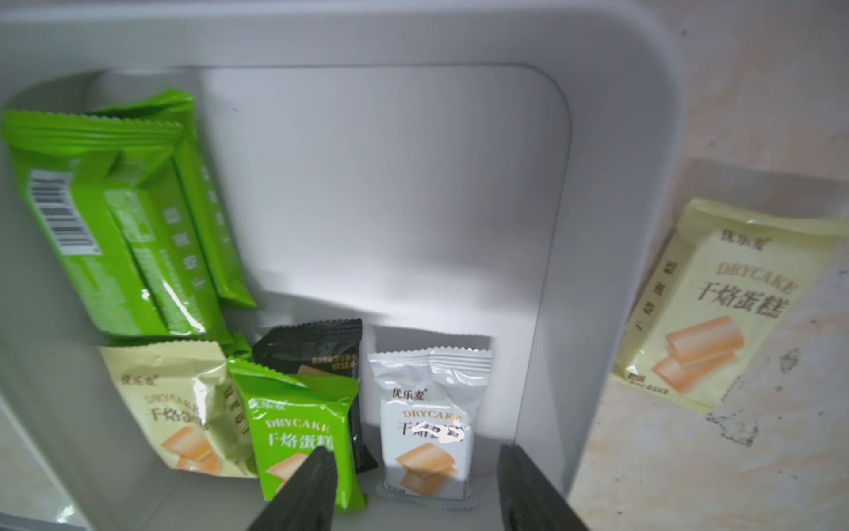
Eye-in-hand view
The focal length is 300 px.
- the black packet @ 311,344 vertical misalignment, end effector frame: up: 0.3 centimeters
- the black packet @ 311,344 sideways distance from gripper: left: 4.9 centimeters
- the white packet @ 427,414 observed depth: 13.6 centimeters
- lateral correction for the small green packet @ 298,414: left
- sensor-to-black packet @ 311,344 distance: 13.3 centimeters
